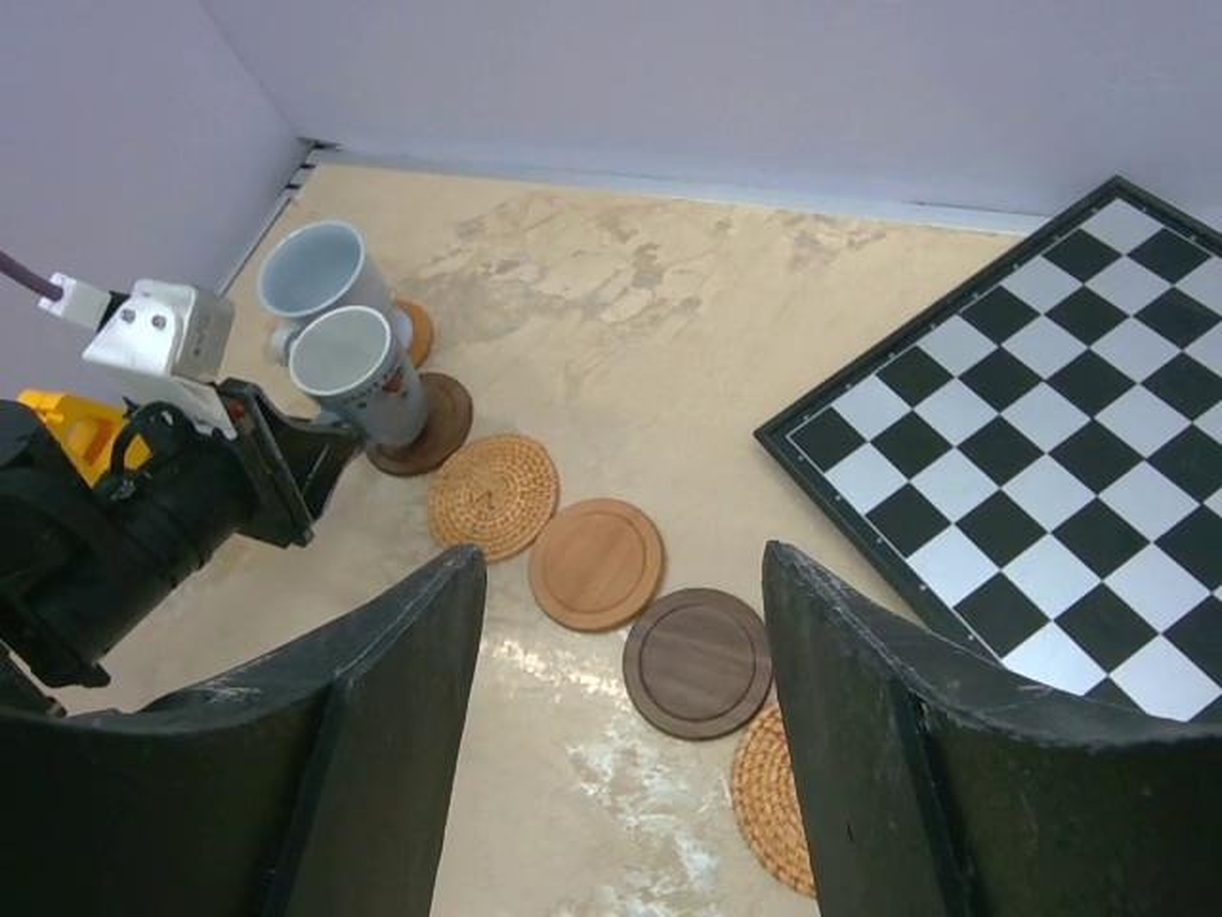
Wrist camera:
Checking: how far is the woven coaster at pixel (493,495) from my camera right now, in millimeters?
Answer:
528 millimeters
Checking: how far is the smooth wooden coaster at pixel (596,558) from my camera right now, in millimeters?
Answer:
487 millimeters
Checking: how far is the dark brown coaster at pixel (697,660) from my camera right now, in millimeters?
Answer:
444 millimeters
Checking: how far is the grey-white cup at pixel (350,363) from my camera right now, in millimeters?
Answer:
504 millimeters
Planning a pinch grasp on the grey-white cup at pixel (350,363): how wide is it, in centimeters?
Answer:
5.8 centimeters
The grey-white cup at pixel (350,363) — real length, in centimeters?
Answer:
9.8 centimeters
